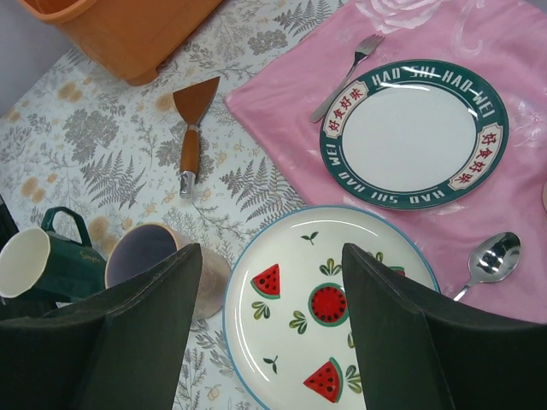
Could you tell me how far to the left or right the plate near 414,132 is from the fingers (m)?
Right by 0.165 meters

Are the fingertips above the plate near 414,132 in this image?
No

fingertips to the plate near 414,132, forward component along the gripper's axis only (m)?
0.239 meters

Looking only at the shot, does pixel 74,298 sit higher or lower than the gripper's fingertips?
Lower

